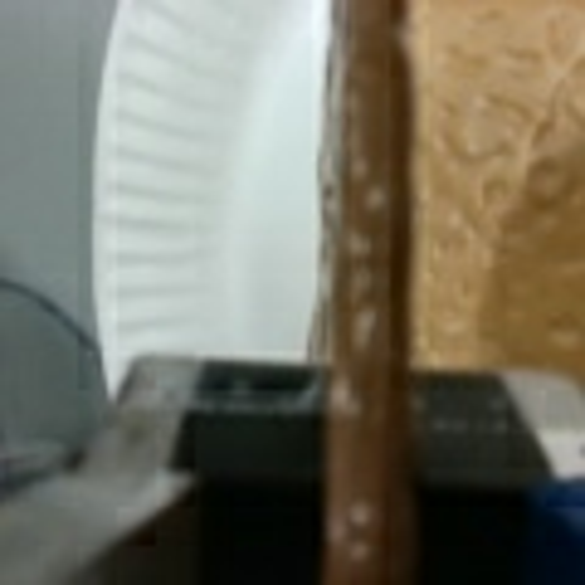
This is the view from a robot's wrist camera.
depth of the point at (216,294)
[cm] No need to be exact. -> 19 cm
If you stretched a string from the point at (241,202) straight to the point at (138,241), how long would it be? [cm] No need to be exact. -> 3 cm
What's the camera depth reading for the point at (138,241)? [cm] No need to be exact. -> 19 cm
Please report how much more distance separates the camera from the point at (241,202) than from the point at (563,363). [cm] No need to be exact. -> 7 cm
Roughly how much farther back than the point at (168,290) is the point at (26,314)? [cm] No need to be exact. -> 7 cm
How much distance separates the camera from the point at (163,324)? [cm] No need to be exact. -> 19 cm
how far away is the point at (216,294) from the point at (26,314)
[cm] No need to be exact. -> 11 cm
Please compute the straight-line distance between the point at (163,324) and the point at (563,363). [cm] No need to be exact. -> 11 cm
